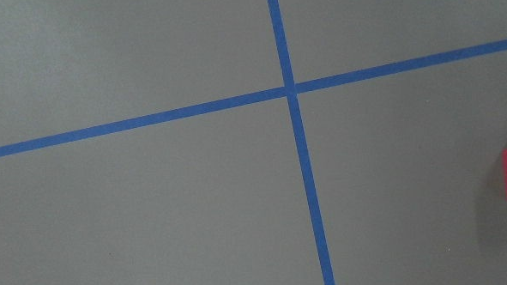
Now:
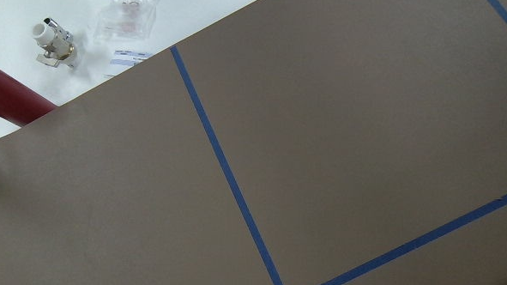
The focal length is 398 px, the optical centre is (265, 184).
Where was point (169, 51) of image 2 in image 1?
out of view
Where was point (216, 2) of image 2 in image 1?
out of view
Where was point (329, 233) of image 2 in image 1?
[362, 20]
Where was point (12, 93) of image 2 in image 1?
out of view
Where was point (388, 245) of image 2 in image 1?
[425, 48]
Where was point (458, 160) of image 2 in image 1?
out of view
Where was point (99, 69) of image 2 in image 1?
out of view
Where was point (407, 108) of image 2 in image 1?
out of view
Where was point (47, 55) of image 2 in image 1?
out of view
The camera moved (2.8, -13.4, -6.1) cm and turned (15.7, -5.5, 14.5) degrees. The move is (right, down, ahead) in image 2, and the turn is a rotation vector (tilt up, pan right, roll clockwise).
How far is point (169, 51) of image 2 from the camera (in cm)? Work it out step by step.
In image 1: out of view, so can't triangulate
Estimated depth ≈ 58.7 cm
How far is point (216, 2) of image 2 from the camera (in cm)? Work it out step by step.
In image 1: out of view, so can't triangulate
Estimated depth ≈ 70.5 cm
